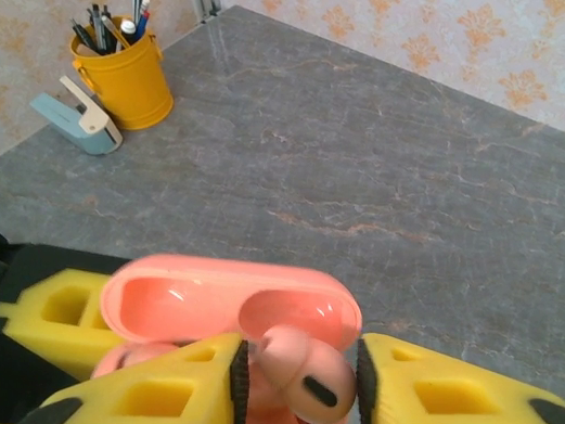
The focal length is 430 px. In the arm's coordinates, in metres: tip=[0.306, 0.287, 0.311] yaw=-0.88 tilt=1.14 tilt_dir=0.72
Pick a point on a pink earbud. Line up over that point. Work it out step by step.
Pink earbud: pixel (311, 375)
Spot straight below the gripper: (304, 353)
Error right in the image ≈ 0.002 m
Error up in the image ≈ -0.005 m
Image right, in the arm's axes = (cos(yaw), sin(yaw)) = (cos(-0.88), sin(-0.88)) = (0.637, -0.771)
Image up, in the arm's axes = (-sin(yaw), cos(yaw)) = (0.771, 0.637)
Move = error right × image right + error up × image up = 0.002 × (0.637, -0.771) + (-0.005) × (0.771, 0.637) = (-0.003, -0.005) m
New position = tip + move = (0.306, 0.287) + (-0.003, -0.005) = (0.303, 0.282) m
Distance to move = √((-0.003)² + (-0.005)²) = 0.006 m
Already lined up (within 0.02 m)? 0.006 < 0.02, so yes
